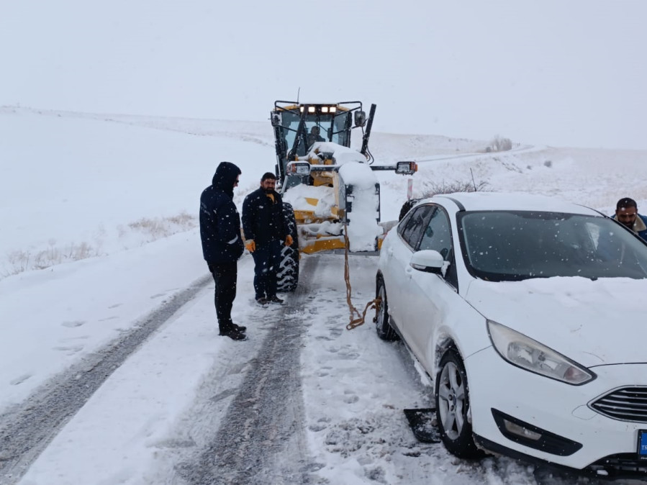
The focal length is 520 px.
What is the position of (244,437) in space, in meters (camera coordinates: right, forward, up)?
(-0.54, 3.59, -1.34)

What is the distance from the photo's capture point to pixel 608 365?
2491 mm

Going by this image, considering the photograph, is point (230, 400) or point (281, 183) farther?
point (281, 183)

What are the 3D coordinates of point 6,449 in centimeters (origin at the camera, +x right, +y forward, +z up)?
(-206, 351, -135)

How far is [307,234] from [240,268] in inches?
82.1

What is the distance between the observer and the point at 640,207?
15559 mm

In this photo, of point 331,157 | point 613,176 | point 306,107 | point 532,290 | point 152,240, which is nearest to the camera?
point 532,290

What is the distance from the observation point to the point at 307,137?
37.2 ft

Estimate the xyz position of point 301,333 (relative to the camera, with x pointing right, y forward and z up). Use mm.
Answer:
(-237, 5798, -1015)

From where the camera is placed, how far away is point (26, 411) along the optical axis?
13.2 ft

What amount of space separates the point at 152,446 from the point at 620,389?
284cm

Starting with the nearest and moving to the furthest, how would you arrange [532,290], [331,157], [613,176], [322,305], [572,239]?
1. [532,290]
2. [572,239]
3. [322,305]
4. [331,157]
5. [613,176]

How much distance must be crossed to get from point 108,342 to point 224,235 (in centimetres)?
165

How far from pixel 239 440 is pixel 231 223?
2524 mm

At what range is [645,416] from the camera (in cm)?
243

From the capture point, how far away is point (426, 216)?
16.0 feet

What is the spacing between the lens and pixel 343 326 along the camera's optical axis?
6.03 m

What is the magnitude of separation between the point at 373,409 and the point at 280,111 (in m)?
8.36

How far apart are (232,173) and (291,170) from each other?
266cm

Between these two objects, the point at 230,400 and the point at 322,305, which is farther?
the point at 322,305

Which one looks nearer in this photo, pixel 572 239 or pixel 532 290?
pixel 532 290

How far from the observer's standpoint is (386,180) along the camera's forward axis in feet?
91.5

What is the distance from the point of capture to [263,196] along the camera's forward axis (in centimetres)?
689
